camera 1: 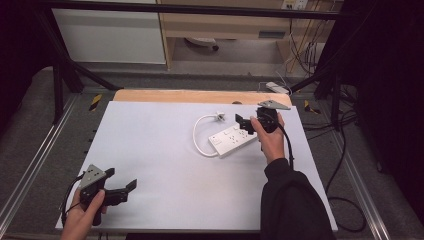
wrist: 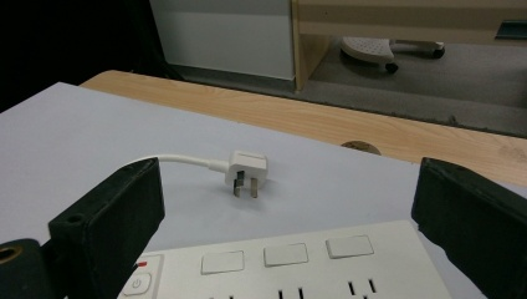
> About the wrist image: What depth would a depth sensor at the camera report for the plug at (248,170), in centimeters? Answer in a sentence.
The distance between the camera and the plug at (248,170) comes out to 24 cm.
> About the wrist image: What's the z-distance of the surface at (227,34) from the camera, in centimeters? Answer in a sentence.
The photo places the surface at (227,34) at a depth of 151 cm.
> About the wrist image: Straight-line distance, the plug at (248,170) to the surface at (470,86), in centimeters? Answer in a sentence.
As the crow flies, the plug at (248,170) to the surface at (470,86) is 168 cm.
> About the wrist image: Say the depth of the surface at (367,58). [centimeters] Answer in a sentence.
The range from the camera to the surface at (367,58) is 166 cm.
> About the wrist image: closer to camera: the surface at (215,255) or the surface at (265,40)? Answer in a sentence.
Looking at the surface at (215,255) and the surface at (265,40), the camera sits closer to the surface at (215,255).
